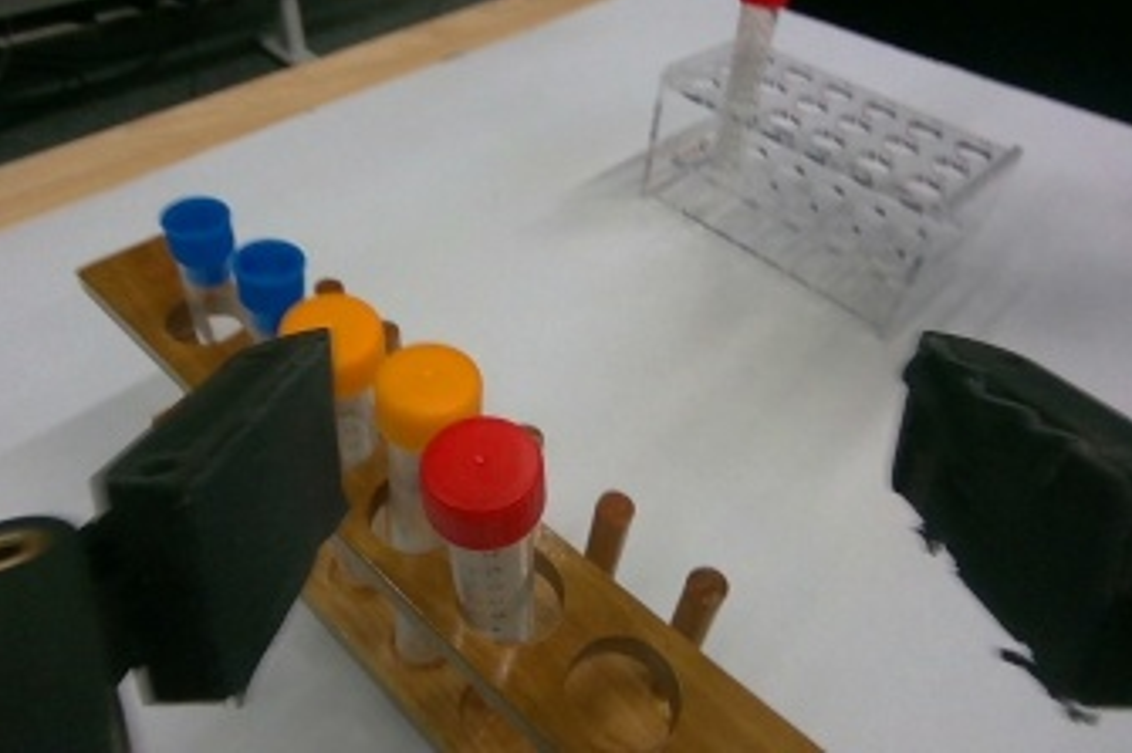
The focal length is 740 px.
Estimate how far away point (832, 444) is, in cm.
29.8
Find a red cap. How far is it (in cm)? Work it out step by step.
Position in the image: (484, 471)
Edge pixels: (483, 417), (483, 548)
Size in the image = 548 − 417 = 131 px
Actual size ≈ 2.3 cm
Distance = focal length × actual size / size in the image = 740 × 2.3 / 131 = 13.0 cm
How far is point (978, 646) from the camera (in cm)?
24.0
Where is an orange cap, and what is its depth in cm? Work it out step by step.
Position in the image: (427, 376)
Edge pixels: (376, 398), (481, 398)
Size in the image = 481 − 376 = 105 px
Actual size ≈ 2.0 cm
Distance = focal length × actual size / size in the image = 740 × 2.0 / 105 = 14.1 cm
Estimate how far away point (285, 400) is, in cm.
7.6
